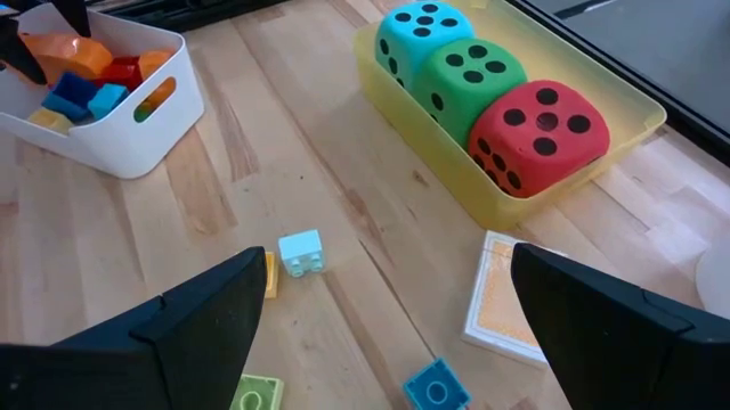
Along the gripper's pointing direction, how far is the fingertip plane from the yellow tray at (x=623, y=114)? About 27.2 cm
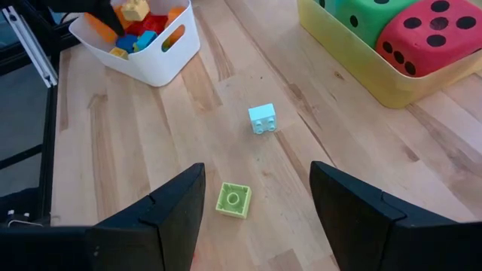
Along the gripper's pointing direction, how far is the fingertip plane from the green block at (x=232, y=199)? About 13.6 cm
